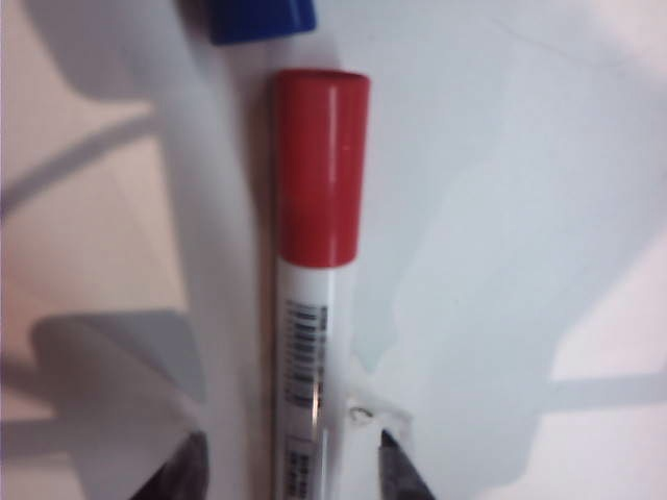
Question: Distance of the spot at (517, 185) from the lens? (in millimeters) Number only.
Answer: 98

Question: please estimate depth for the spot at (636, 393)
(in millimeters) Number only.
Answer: 130

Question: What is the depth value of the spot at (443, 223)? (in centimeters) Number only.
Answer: 9.9

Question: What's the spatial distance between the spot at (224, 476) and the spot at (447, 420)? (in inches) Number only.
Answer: 2.3

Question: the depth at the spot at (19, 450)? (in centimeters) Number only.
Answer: 11.1

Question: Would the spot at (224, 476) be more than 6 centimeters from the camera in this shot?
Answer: Yes

